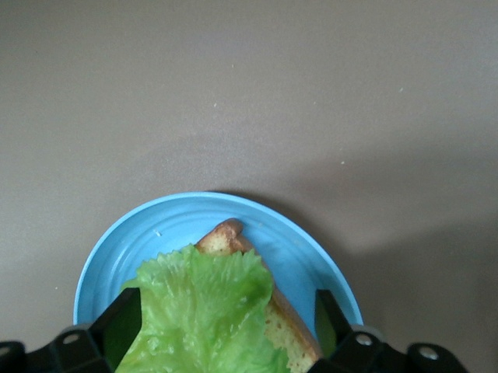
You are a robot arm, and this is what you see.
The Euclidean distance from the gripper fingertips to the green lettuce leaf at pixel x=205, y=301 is 23 mm.
